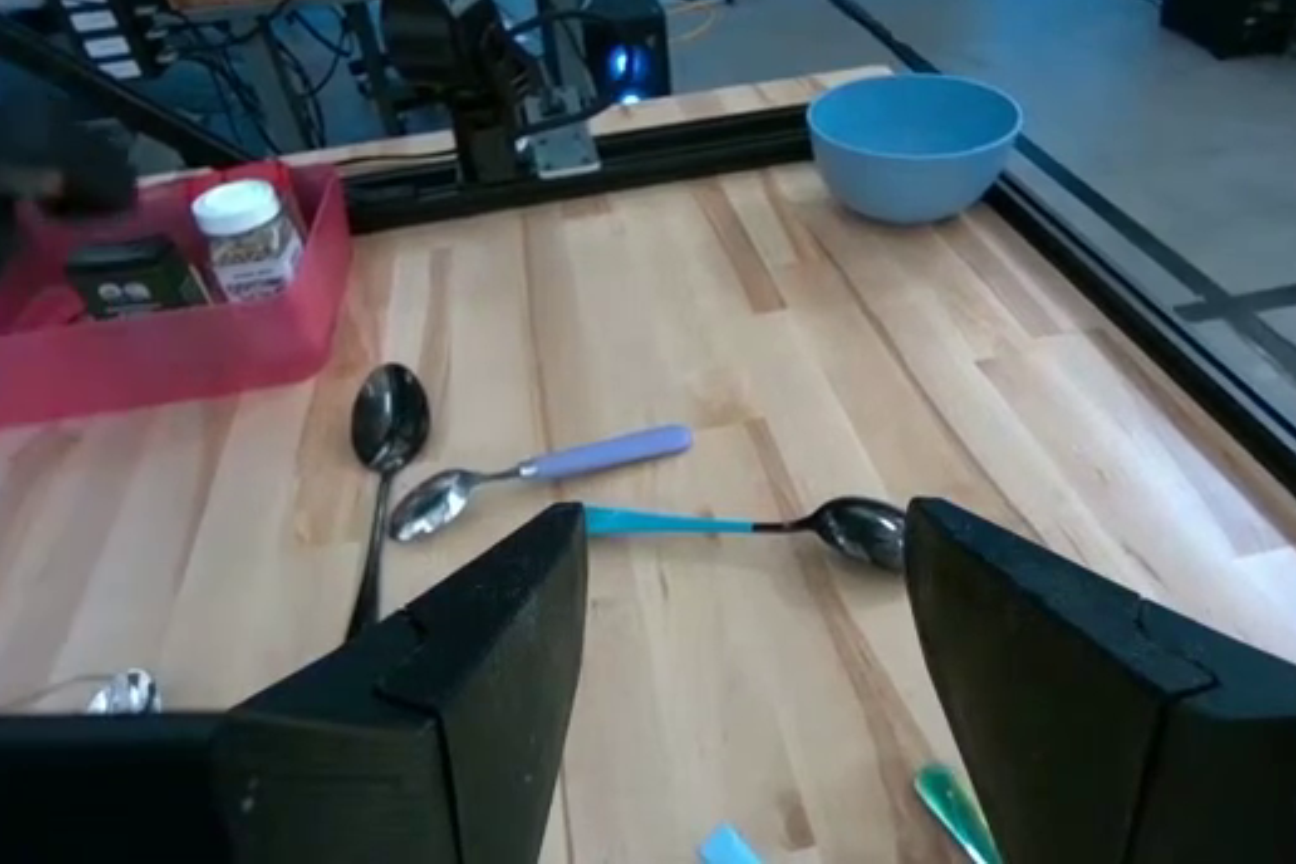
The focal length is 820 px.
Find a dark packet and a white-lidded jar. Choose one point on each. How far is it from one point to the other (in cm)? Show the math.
Dark packet: at (126, 282), depth ≈ 48.5 cm
White-lidded jar: at (247, 239), depth ≈ 47.2 cm
Gap in the image plane ≈ 8.3 cm
Depth gap = 48.5 - 47.2 = 1.3 cm
Straight-line distance = sqrt(gap in the image plane^2 + depth gap^2) = sqrt(8.3^2 + 1.3^2) = 8.4 cm
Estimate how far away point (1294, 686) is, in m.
0.062
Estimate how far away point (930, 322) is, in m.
0.513
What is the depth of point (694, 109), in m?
0.766
